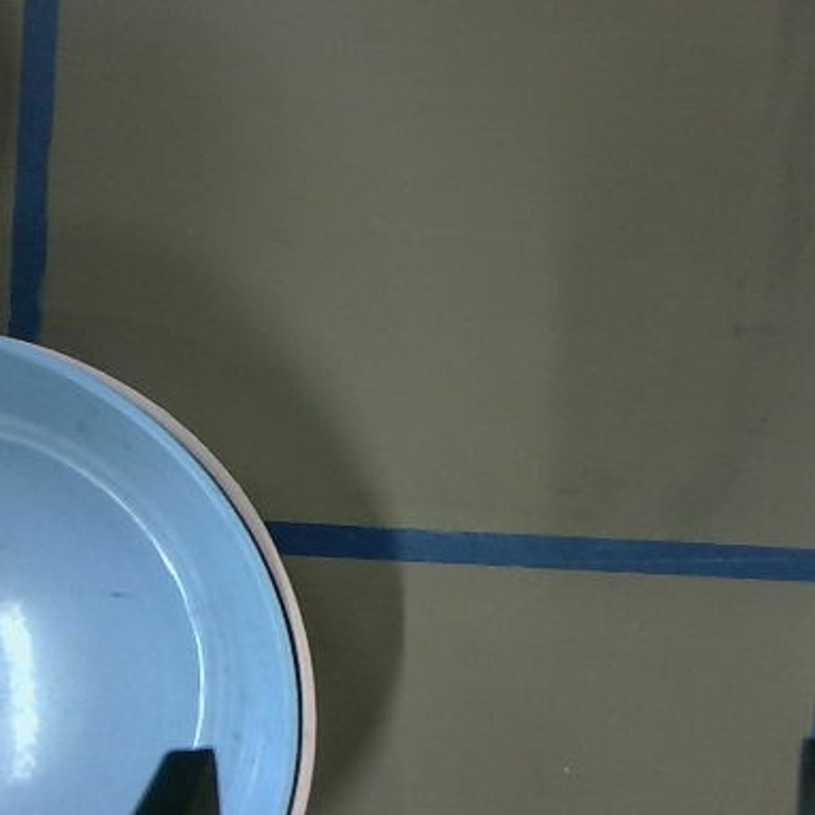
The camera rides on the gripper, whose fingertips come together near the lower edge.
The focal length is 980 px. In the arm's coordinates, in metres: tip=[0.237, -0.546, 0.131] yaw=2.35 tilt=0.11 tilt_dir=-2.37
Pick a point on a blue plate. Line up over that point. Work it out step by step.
Blue plate: at (11, 603)
Spot straight below the gripper: (473, 617)
Error right in the picture ≈ -0.133 m
Error up in the picture ≈ 0.008 m
Picture right, in the arm's axes = (cos(yaw), sin(yaw)) = (cos(2.35), sin(2.35)) = (-0.703, 0.711)
Picture up, in the arm's axes = (-sin(yaw), cos(yaw)) = (-0.711, -0.703)
Move = error right × picture right + error up × picture up = -0.133 × (-0.703, 0.711) + 0.008 × (-0.711, -0.703) = (0.088, -0.100) m
Target = tip + move = (0.237, -0.546) + (0.088, -0.100) = (0.325, -0.646) m
Length of the move = √(0.088² + (-0.100)²) = 0.133 m
Already lined up (within 0.02 m)? 0.133 ≥ 0.02, so no
